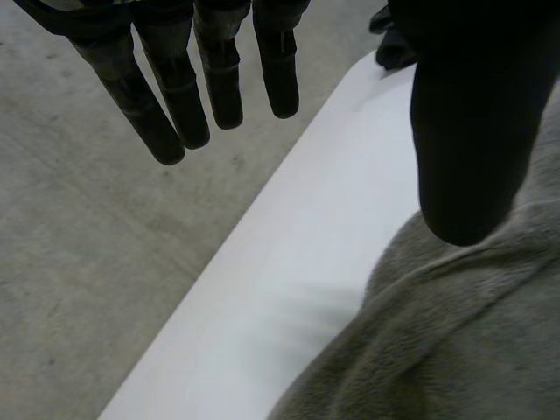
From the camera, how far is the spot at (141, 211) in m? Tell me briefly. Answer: About 0.541m.
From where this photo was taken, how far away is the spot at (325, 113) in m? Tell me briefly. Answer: The spot at (325, 113) sits about 0.714m away.
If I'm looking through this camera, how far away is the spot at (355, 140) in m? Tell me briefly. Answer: It's roughly 0.509m from the lens.
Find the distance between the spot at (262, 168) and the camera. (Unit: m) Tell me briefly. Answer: The camera is 0.677m from the spot at (262, 168).
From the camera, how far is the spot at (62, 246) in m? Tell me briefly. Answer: Approximately 0.478m.
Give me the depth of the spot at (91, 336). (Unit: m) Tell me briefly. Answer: It's about 0.489m away.
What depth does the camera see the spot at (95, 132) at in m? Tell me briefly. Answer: Roughly 0.513m from the viewpoint.
